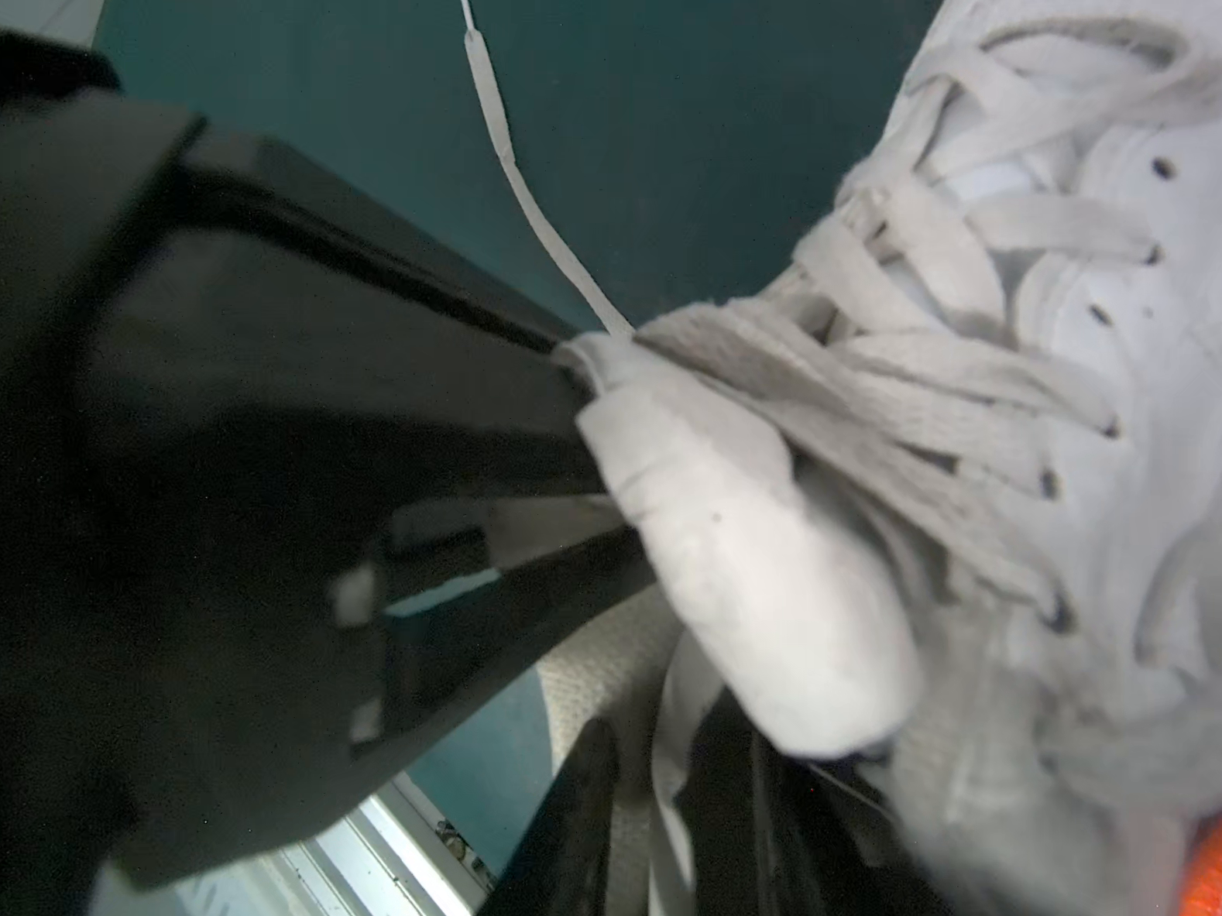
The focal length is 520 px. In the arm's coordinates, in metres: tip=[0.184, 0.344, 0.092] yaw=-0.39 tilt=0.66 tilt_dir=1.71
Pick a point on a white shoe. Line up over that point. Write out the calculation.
White shoe: pixel (1069, 350)
Spot straight below the gripper: (697, 757)
Offset right in the image ≈ 0.055 m
Offset up in the image ≈ 0.061 m
Image right, in the arm's axes = (cos(yaw), sin(yaw)) = (cos(-0.39), sin(-0.39)) = (0.925, -0.380)
Image up, in the arm's axes = (-sin(yaw), cos(yaw)) = (0.380, 0.925)
Move = offset right · image right + offset up · image up = 0.055 · (0.925, -0.380) + 0.061 · (0.380, 0.925) = (0.074, 0.036) m
New position = tip + move = (0.184, 0.344) + (0.074, 0.036) = (0.258, 0.380) m
Length of the move = √(0.074² + 0.036²) = 0.082 m
Lined up to begin with (within 0.02 m)? 0.082 ≥ 0.02, so no
